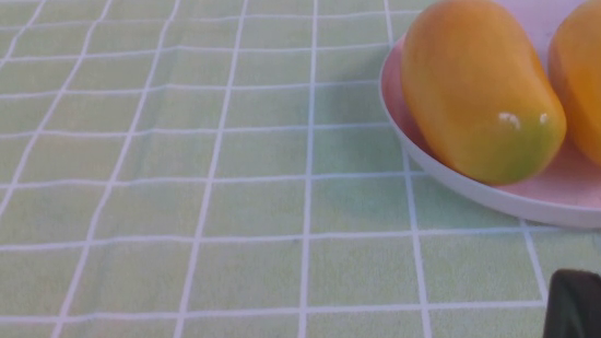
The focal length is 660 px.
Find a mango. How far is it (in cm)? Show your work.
Pixel: (482, 102)
Edges: (417, 123), (540, 61)
Size in pixels = sqrt((540 - 417)^2 + (123 - 61)^2) = 138 px
Actual size ≈ 5.9 cm
Distance from the camera = focal length * actual size / size in pixels = 660 * 5.9 / 138 = 28.2 cm
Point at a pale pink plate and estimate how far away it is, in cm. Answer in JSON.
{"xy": [574, 193], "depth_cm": 30.1}
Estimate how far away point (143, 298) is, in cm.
27.1
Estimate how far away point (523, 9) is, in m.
0.405
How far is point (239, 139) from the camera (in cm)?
34.6
